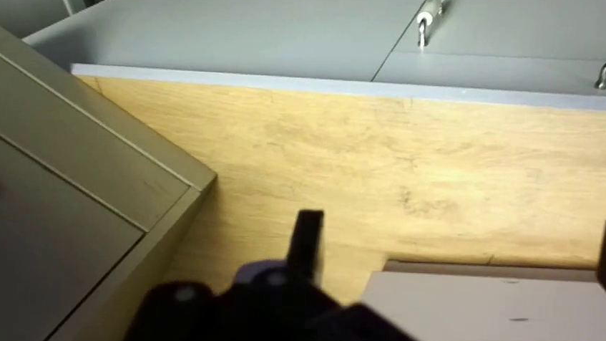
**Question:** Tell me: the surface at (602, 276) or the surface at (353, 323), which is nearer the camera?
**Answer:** The surface at (353, 323)

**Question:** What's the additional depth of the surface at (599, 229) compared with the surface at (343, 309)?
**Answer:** About 0.342 m

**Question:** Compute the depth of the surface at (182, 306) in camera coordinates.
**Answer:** About 0.106 m

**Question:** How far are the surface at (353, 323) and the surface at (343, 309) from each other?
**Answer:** About 0.005 m

